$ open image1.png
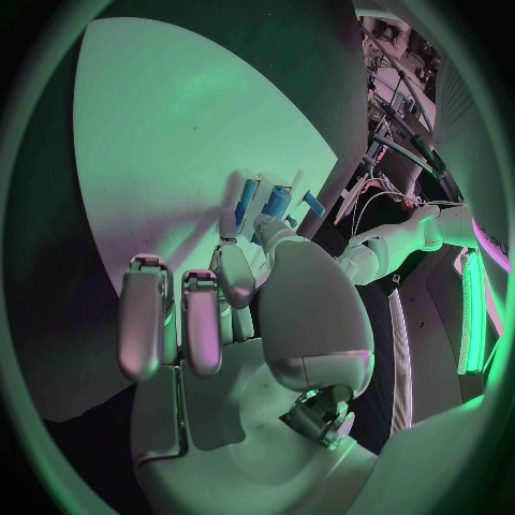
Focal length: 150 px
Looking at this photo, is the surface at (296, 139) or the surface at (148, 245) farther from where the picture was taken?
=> The surface at (296, 139)
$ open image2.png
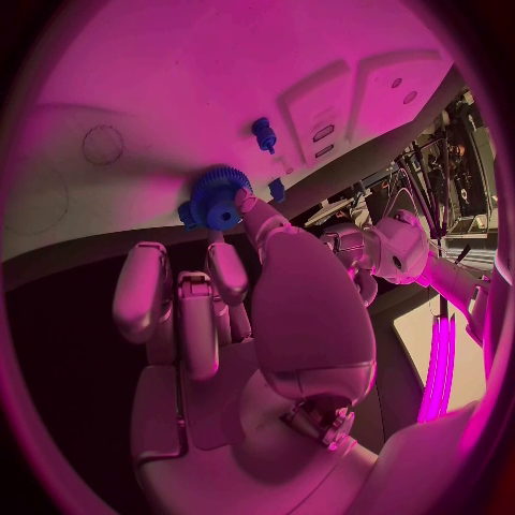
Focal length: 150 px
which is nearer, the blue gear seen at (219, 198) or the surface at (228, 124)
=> The surface at (228, 124)
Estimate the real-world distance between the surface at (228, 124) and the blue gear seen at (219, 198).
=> Approximately 1.9 inches
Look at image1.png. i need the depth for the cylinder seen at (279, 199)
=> Approximately 5.5 inches
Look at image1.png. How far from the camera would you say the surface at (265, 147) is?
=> Approximately 4.7 inches
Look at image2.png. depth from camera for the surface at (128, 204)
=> Approximately 3.5 inches
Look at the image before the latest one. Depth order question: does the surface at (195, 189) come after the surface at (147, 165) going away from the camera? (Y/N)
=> Y
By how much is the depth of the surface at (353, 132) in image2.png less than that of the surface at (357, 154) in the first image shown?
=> 10.4 inches
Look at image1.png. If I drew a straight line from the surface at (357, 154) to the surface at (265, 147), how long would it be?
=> Approximately 19.6 inches
